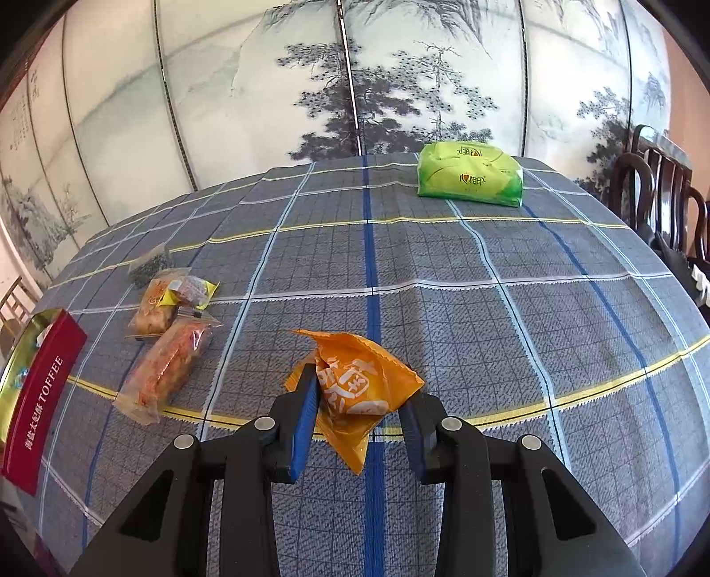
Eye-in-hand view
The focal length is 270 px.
> Point to a small yellow-ended packet, then give the depth in centimeters.
(192, 289), 20.8 centimetres
> Distance from the dark packet at (149, 268) to the spot at pixel (166, 365)?
~18.5 centimetres
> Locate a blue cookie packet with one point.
No blue cookie packet in this image
> Is the spot at pixel (402, 169) further away from the camera than the spot at pixel (188, 320)? (Y/N)
Y
> Tell me if the orange snack packet at (360, 382) is farther away than the spot at pixel (544, 172). (Y/N)
N
> Which is closer to where the photo was taken from, the green pack or the spot at pixel (250, 152)?
The green pack
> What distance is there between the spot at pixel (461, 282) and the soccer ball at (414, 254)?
No soccer ball visible
